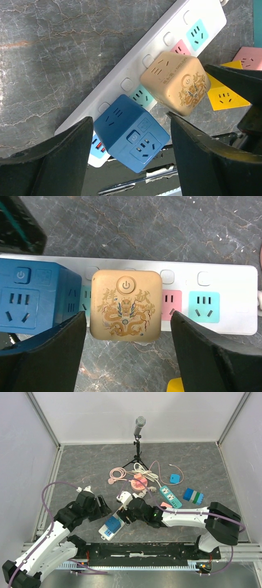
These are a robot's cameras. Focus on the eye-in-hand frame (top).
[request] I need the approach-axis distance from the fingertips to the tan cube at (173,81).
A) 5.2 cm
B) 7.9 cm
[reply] A
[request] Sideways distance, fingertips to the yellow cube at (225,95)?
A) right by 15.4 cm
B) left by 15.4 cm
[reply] A
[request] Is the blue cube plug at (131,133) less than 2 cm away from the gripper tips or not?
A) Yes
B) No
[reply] B
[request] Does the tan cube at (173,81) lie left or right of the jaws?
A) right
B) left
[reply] A
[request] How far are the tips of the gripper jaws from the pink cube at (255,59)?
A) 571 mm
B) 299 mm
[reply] B
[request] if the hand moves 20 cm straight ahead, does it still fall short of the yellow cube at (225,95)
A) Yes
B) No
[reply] B
